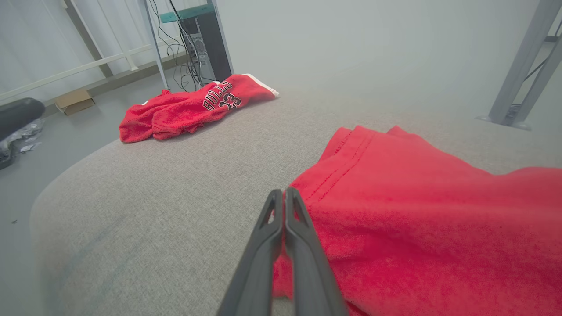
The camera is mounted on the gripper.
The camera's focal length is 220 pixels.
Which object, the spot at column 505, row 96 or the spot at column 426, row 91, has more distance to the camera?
the spot at column 426, row 91
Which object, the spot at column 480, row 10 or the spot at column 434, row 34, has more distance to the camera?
the spot at column 434, row 34
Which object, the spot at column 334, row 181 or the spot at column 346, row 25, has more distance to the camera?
the spot at column 346, row 25
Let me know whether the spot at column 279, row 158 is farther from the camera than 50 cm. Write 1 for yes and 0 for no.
0
